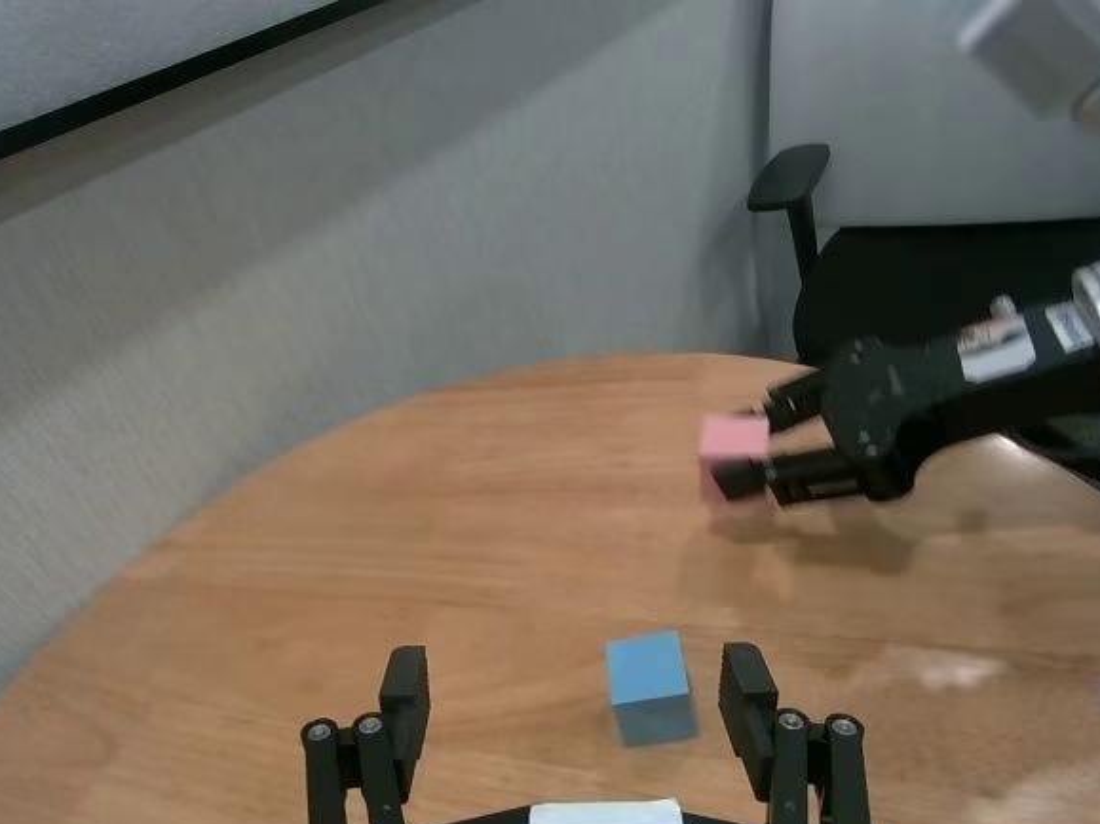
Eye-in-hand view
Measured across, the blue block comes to 2.9 centimeters.
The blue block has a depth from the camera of 28.9 centimeters.
